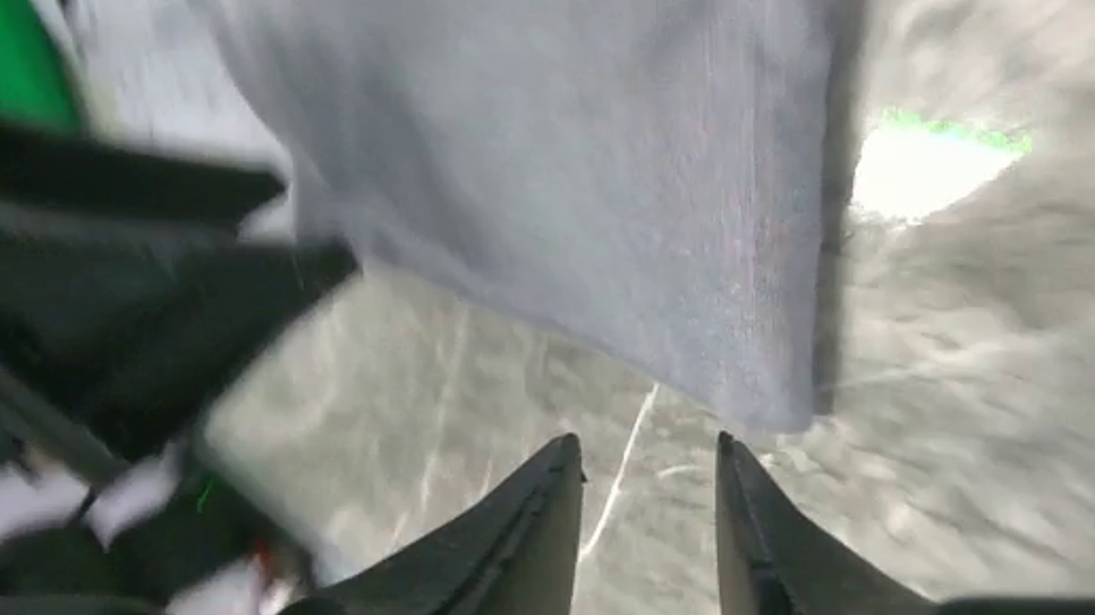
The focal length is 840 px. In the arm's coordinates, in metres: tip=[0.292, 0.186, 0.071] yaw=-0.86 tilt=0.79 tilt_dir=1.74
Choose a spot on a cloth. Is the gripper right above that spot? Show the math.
Cloth: at (533, 71)
Spot straight below the gripper: (827, 339)
Error right in the picture: about -0.078 m
Error up in the picture: about 0.052 m
Picture right, in the arm's axes = (cos(yaw), sin(yaw)) = (cos(-0.86), sin(-0.86)) = (0.652, -0.758)
Picture up, in the arm's axes = (-sin(yaw), cos(yaw)) = (0.758, 0.652)
Move = error right * picture right + error up * picture up = -0.078 * (0.652, -0.758) + 0.052 * (0.758, 0.652) = (-0.011, 0.093) m
Target = tip + move = (0.292, 0.186) + (-0.011, 0.093) = (0.281, 0.279) m
Length of the move = sqrt((-0.011)^2 + 0.093^2) = 0.094 m
Lined up (within 0.02 m)? 0.094 >= 0.02, so no
